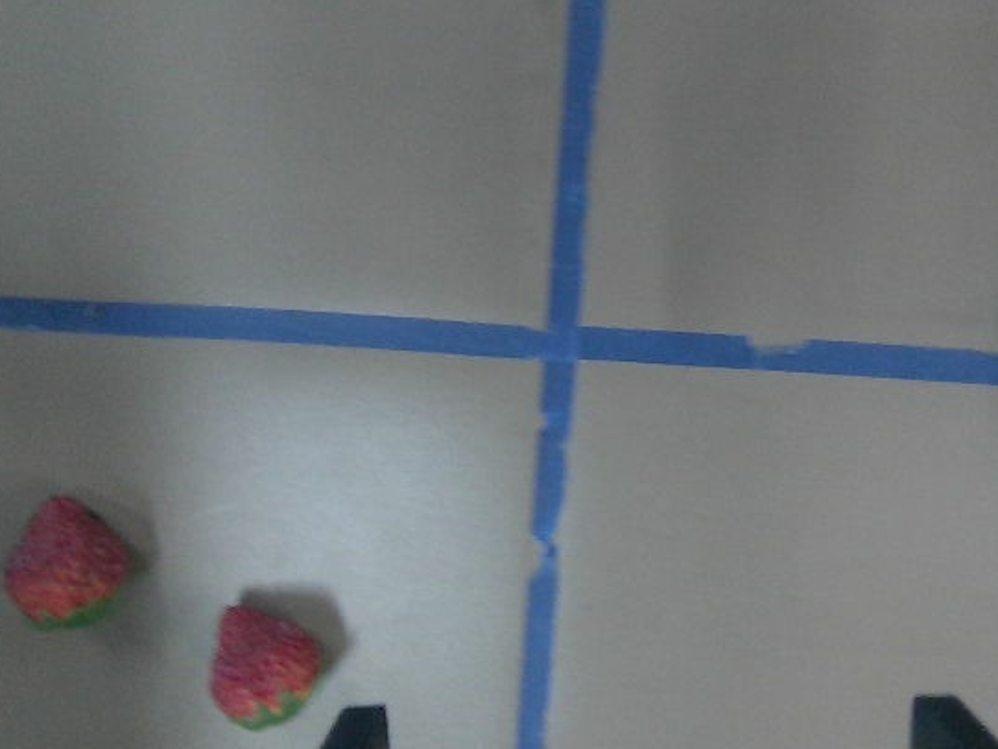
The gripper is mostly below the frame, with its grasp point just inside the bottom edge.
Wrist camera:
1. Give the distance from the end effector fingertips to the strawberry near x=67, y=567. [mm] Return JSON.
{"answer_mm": 182}
